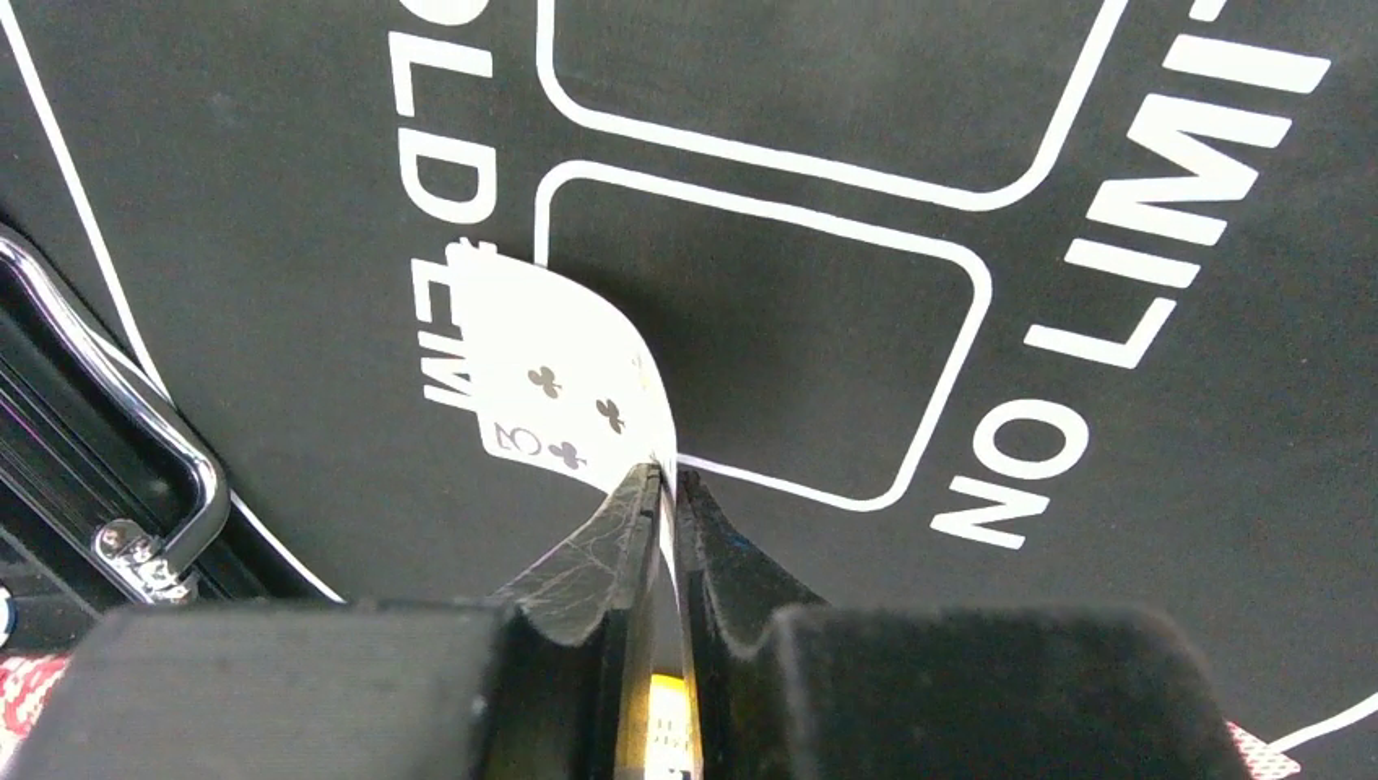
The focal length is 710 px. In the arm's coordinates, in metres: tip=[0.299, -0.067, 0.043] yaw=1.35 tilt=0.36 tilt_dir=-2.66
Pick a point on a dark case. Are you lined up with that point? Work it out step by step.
Dark case: at (51, 472)
Spot straight below the gripper: (690, 412)
Error right in the picture ≈ -0.178 m
Error up in the picture ≈ -0.030 m
Picture right, in the arm's axes = (cos(yaw), sin(yaw)) = (cos(1.35), sin(1.35)) = (0.219, 0.976)
Picture up, in the arm's axes = (-sin(yaw), cos(yaw)) = (-0.976, 0.219)
Move = error right * picture right + error up * picture up = -0.178 * (0.219, 0.976) + (-0.030) * (-0.976, 0.219) = (-0.010, -0.180) m
New position = tip + move = (0.299, -0.067) + (-0.010, -0.180) = (0.289, -0.247) m
Length of the move = sqrt((-0.010)^2 + (-0.180)^2) = 0.180 m
Lined up (within 0.02 m)? 0.180 >= 0.02, so no
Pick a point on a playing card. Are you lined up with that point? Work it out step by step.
Playing card: at (554, 366)
Spot straight below the gripper: (690, 412)
Error right in the picture ≈ -0.032 m
Error up in the picture ≈ 0.011 m
Picture right, in the arm's axes = (cos(yaw), sin(yaw)) = (cos(1.35), sin(1.35)) = (0.219, 0.976)
Picture up, in the arm's axes = (-sin(yaw), cos(yaw)) = (-0.976, 0.219)
Move = error right * picture right + error up * picture up = -0.032 * (0.219, 0.976) + 0.011 * (-0.976, 0.219) = (-0.018, -0.029) m
New position = tip + move = (0.299, -0.067) + (-0.018, -0.029) = (0.281, -0.096) m
Length of the move = sqrt((-0.018)^2 + (-0.029)^2) = 0.034 m
Lined up (within 0.02 m)? 0.034 >= 0.02, so no
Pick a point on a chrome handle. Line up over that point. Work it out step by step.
Chrome handle: at (164, 420)
Spot straight below the gripper: (690, 412)
Error right in the picture ≈ -0.166 m
Error up in the picture ≈ -0.029 m
Picture right, in the arm's axes = (cos(yaw), sin(yaw)) = (cos(1.35), sin(1.35)) = (0.219, 0.976)
Picture up, in the arm's axes = (-sin(yaw), cos(yaw)) = (-0.976, 0.219)
Move = error right * picture right + error up * picture up = -0.166 * (0.219, 0.976) + (-0.029) * (-0.976, 0.219) = (-0.008, -0.168) m
New position = tip + move = (0.299, -0.067) + (-0.008, -0.168) = (0.291, -0.235) m
Length of the move = sqrt((-0.008)^2 + (-0.168)^2) = 0.168 m
Lined up before moving (within 0.02 m)? 0.168 >= 0.02, so no
